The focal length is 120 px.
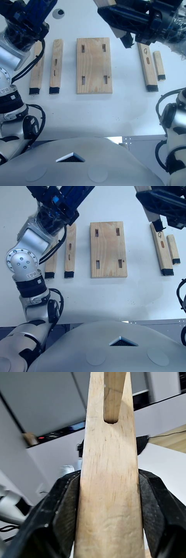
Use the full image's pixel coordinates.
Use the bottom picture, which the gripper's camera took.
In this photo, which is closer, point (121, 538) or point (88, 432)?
point (121, 538)

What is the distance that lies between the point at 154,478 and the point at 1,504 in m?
0.40

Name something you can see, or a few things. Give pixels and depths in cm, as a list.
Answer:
- leg [109,449]: 9.2 cm
- crossbar [114,391]: 7.7 cm

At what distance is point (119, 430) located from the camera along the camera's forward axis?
9.8 cm

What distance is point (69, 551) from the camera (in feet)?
0.21

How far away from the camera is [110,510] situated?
7.3 cm

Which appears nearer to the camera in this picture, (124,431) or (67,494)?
(67,494)

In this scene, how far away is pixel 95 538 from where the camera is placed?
6.8cm

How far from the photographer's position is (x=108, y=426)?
0.10 m

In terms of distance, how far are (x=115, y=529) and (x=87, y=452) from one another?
5.7 cm

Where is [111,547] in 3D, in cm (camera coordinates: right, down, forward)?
(1.1, 4.8, 6.6)

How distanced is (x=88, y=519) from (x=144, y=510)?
0.114ft

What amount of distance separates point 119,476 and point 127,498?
0.052 ft

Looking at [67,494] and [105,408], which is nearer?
[67,494]

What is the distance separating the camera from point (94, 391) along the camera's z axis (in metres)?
0.12

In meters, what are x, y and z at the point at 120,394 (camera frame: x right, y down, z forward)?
(0.018, -0.047, 0.078)

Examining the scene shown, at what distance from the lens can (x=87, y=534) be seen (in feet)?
0.23

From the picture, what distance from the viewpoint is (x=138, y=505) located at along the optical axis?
73 mm
